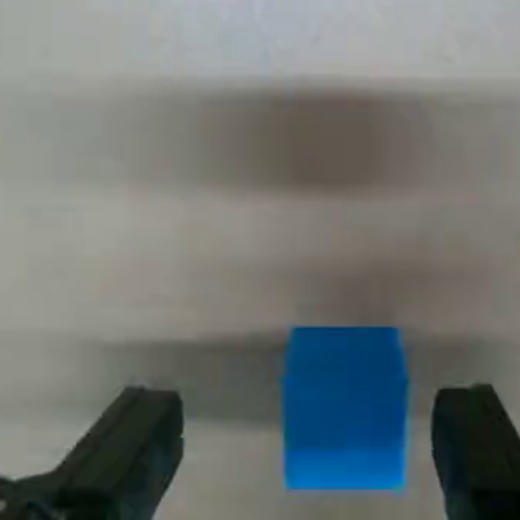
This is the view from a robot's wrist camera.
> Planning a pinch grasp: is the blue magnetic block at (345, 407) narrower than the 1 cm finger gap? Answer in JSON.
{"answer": false}
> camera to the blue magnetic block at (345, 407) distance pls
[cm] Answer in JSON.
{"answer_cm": 16.3}
